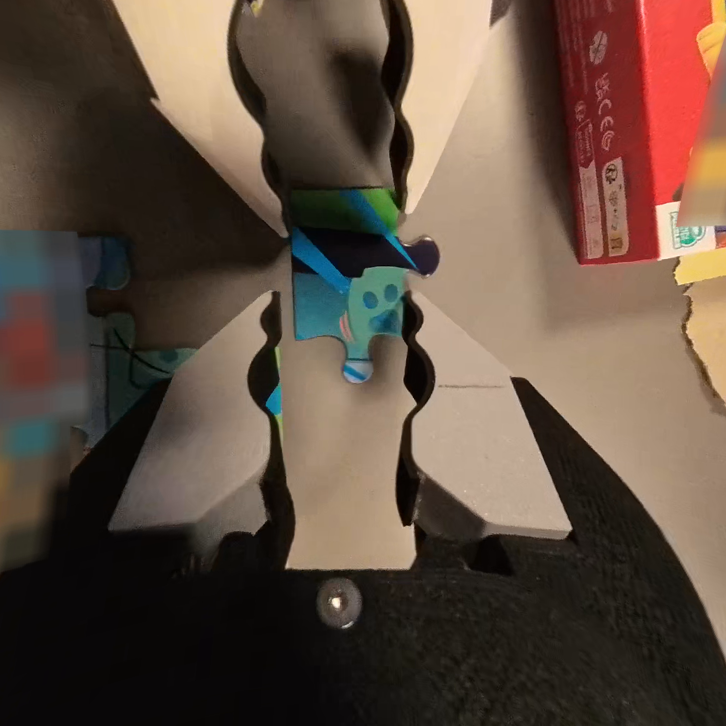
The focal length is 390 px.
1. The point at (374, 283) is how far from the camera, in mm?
I'd estimate 152 mm.
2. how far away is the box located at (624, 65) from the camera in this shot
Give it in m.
About 0.111 m from the camera.
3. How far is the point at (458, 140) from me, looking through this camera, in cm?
It's about 14.3 cm away.
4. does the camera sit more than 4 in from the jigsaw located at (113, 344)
yes
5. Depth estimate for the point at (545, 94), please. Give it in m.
That's 0.141 m.
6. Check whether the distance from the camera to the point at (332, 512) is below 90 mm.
no
